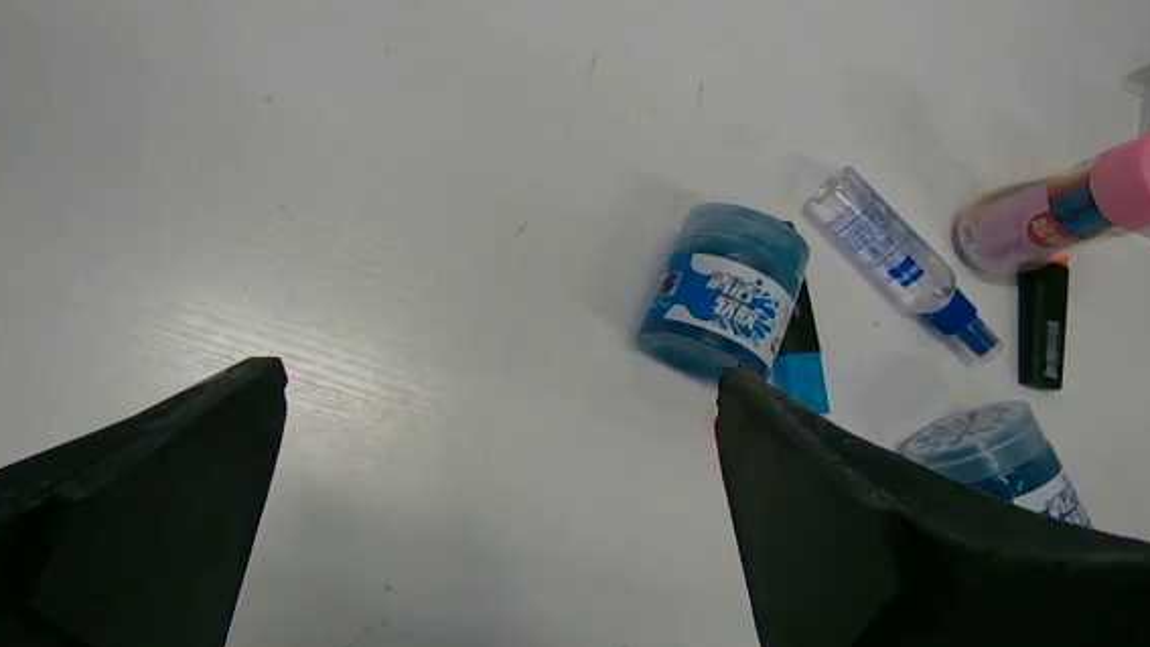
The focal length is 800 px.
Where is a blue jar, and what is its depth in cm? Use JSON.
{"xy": [727, 293], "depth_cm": 35.7}
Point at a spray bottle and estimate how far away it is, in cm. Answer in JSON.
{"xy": [899, 260], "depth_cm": 42.1}
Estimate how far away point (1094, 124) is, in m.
0.506
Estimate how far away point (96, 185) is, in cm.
36.4
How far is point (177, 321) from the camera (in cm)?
36.0
